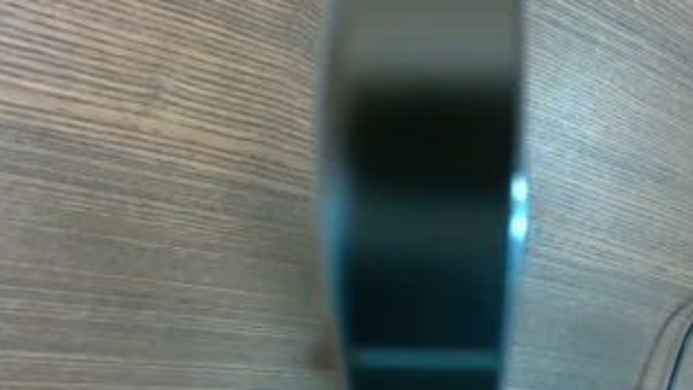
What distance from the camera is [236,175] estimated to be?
274 millimetres

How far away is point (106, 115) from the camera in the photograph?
0.816 ft

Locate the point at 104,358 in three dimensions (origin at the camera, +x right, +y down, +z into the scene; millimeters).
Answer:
(-90, 61, 285)

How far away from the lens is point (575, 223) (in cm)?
35.2

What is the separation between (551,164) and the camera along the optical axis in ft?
1.081

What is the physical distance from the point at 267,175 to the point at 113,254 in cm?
6.1

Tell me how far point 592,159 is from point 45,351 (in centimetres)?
24.9

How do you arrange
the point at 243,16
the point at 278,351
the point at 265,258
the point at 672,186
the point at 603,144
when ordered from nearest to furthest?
the point at 243,16, the point at 265,258, the point at 278,351, the point at 603,144, the point at 672,186

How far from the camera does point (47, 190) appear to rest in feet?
0.827

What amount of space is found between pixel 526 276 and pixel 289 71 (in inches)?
6.56

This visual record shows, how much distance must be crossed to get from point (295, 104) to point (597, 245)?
187 millimetres

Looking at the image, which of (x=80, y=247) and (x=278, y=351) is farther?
(x=278, y=351)

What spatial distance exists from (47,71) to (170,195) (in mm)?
59

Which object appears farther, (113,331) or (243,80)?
(113,331)

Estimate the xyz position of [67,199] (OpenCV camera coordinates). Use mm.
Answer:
(-93, 1, 255)

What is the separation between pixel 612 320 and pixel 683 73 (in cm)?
14.5

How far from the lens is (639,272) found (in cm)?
38.6

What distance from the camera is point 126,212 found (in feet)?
0.869

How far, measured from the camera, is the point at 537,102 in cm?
31.2

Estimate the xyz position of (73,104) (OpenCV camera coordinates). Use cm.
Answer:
(-8.7, -2.9, 24.4)

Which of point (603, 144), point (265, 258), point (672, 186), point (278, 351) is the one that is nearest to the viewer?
point (265, 258)

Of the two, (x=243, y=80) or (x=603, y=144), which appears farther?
(x=603, y=144)

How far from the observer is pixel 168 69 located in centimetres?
25.0
